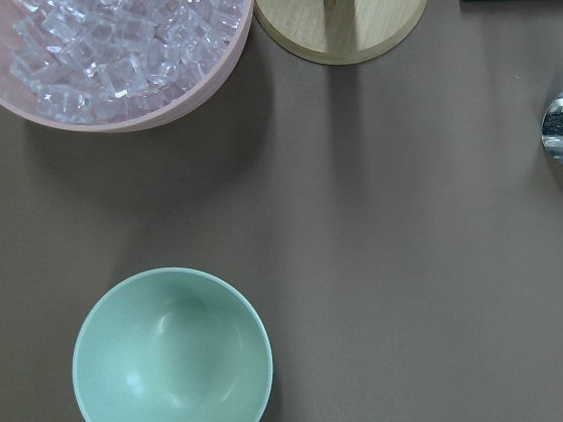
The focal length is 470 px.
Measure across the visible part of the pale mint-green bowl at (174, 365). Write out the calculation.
Actual size ≈ 13.4 cm
Opposite edges: (73, 360), (271, 360)
Size in the image = 271 − 73 = 198 px
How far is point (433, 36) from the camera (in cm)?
37.6
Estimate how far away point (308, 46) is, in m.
0.368
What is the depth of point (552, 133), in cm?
36.2
